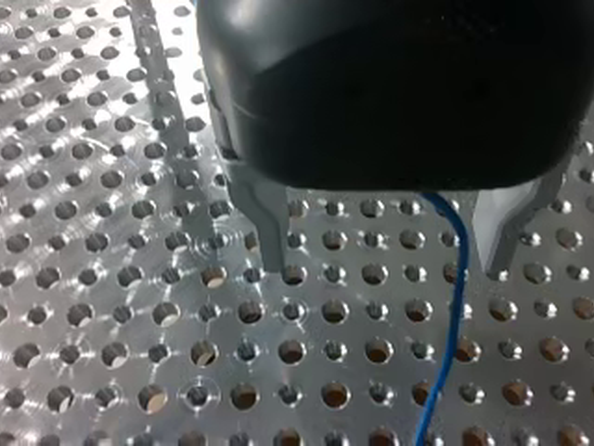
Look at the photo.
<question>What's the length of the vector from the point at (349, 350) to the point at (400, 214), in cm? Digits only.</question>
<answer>6</answer>
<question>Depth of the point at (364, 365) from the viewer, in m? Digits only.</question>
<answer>0.18</answer>
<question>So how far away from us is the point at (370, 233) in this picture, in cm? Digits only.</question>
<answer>21</answer>
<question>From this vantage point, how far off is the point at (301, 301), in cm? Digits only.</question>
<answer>19</answer>
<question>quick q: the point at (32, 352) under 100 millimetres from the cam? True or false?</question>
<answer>false</answer>
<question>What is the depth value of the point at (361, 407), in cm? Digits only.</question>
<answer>17</answer>
